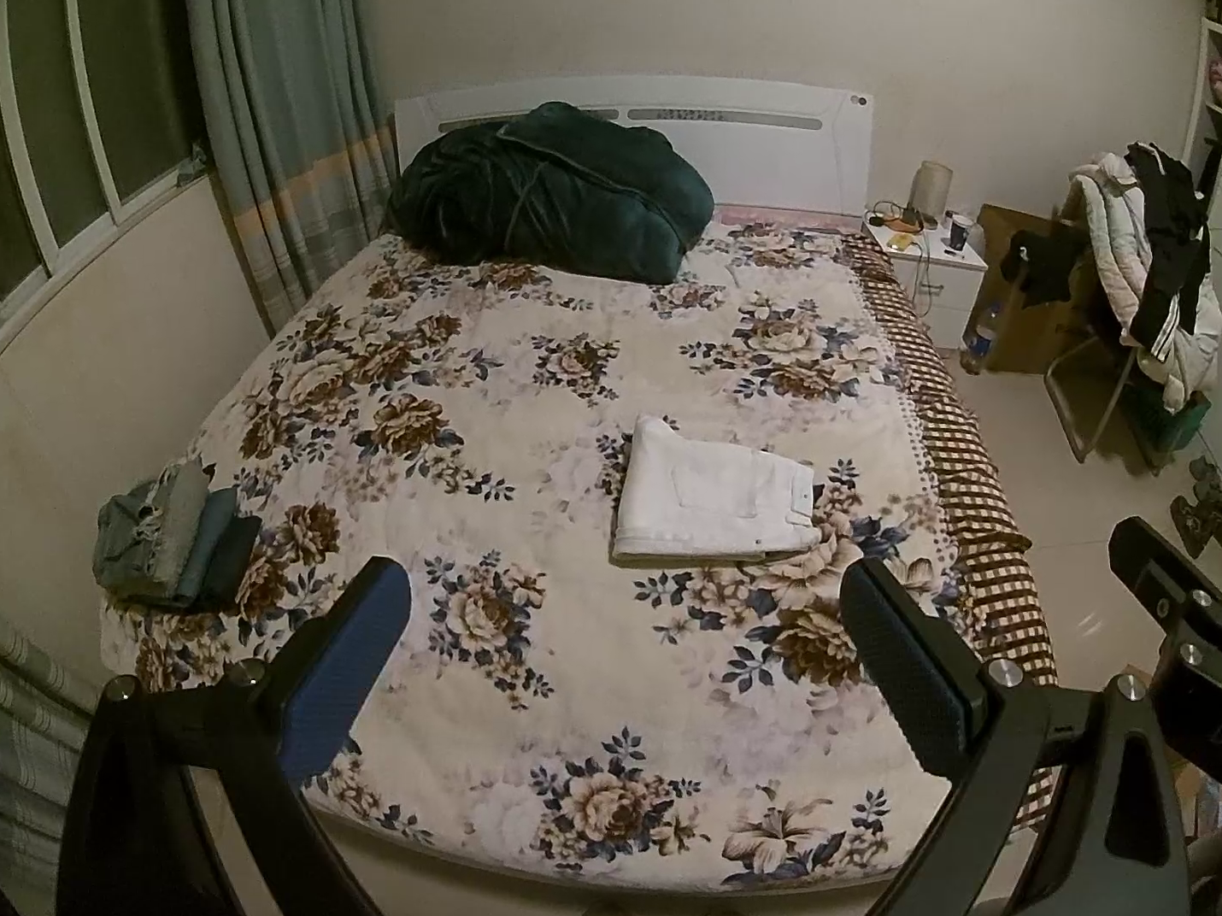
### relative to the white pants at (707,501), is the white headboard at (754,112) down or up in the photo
up

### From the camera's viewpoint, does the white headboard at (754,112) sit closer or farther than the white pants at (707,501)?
farther

